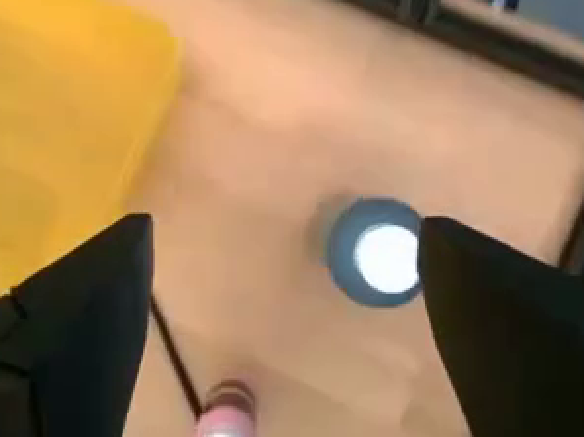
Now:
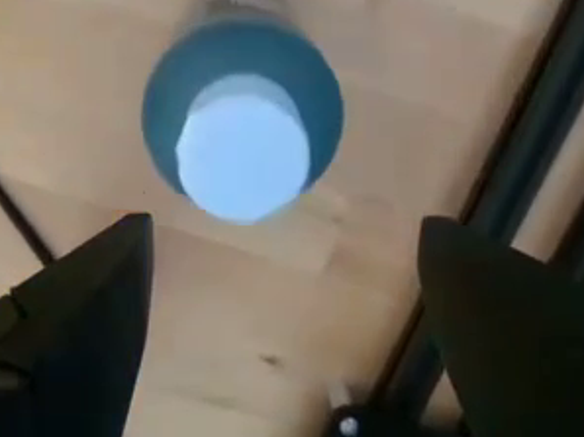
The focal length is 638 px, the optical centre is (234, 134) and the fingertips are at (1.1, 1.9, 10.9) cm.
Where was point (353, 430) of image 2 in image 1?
out of view
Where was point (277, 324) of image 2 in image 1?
out of view
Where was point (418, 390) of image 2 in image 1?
out of view
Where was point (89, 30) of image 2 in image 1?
[251, 221]
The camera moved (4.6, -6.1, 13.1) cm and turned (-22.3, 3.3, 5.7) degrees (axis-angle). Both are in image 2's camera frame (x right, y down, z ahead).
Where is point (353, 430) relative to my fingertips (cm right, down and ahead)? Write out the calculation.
Match in image 1: out of view, so can't triangulate
Depth ~ 32.2 cm
Right of the camera = (x - centre x) * depth / focal length = (353 - 234) * 32.2 / 638 = 6.0 cm
Down from the camera = (y - centre y) * depth / focal length = (430 - 134) * 32.2 / 638 = 14.9 cm
Offset = (right, down, depth) - fingertips = (6.0, 14.9, 32.2) - (1.1, 1.9, 10.9) = (4.9, 13.0, 21.3) cm
Between the fingers? no
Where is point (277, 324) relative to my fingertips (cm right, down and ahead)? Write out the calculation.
Match in image 1: out of view, so can't triangulate
Depth ~ 33.1 cm
Right of the camera = (x - centre x) * depth / focal length = (277 - 234) * 33.1 / 638 = 2.2 cm
Down from the camera = (y - centre y) * depth / focal length = (324 - 134) * 33.1 / 638 = 9.9 cm
Offset = (right, down, depth) - fingertips = (2.2, 9.9, 33.1) - (1.1, 1.9, 10.9) = (1.1, 8.0, 22.2) cm
Between the fingers? no
